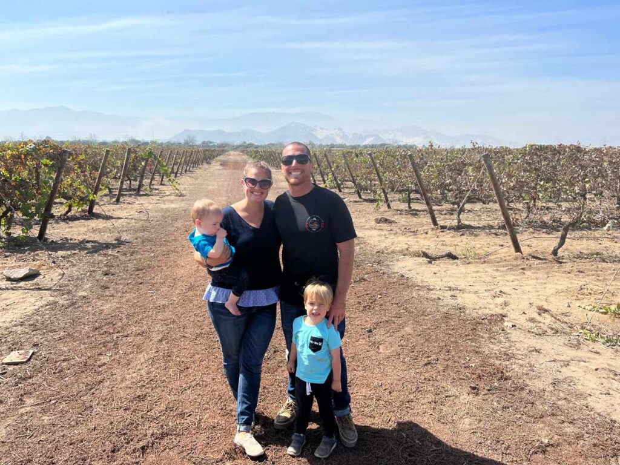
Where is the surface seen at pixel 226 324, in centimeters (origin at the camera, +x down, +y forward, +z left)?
(57, 263, 52)

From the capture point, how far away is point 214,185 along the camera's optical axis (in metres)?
22.0

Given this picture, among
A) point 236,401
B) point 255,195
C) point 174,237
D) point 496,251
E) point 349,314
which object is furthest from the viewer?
point 174,237

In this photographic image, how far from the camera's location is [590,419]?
3.05 metres

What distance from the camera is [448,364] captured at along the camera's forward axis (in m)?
3.88

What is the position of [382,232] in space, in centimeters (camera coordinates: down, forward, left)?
(-1, 1039, -177)

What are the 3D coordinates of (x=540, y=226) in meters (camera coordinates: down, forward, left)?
(-0.16, 10.67, -5.82)

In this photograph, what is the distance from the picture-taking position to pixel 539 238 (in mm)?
8969

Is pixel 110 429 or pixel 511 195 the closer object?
pixel 110 429

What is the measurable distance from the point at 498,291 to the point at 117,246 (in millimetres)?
6776

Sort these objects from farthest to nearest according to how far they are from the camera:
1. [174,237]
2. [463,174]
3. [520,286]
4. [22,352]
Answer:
1. [463,174]
2. [174,237]
3. [520,286]
4. [22,352]

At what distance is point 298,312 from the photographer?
268 centimetres

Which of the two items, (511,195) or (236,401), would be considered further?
(511,195)

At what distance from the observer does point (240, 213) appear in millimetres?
2584

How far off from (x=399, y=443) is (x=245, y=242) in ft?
5.52

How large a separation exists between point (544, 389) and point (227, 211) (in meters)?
2.92

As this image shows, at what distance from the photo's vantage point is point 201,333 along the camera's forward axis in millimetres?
4473

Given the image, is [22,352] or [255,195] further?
[22,352]

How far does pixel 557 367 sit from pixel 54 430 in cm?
407

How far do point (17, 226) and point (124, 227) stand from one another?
92.0 inches

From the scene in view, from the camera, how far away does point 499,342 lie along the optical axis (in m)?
4.32

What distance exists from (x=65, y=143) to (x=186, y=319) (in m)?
13.2

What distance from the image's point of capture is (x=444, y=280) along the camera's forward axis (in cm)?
639
